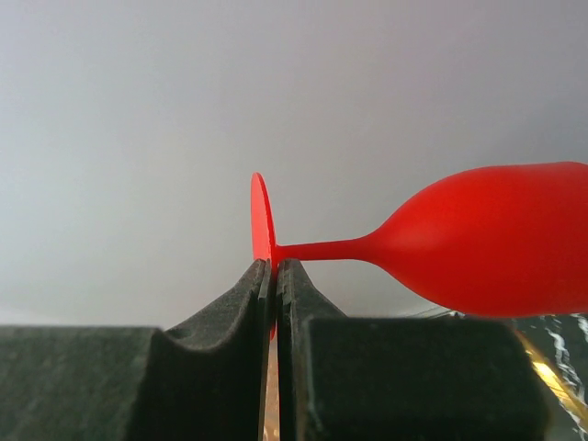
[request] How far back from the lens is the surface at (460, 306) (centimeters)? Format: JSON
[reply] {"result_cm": 16.8}
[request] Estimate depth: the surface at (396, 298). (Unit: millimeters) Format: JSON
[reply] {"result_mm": 615}
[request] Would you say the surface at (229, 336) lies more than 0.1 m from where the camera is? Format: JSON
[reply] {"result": false}
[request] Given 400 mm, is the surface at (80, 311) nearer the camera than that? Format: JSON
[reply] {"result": false}
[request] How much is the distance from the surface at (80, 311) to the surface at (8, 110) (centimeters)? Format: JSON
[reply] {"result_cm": 65.3}
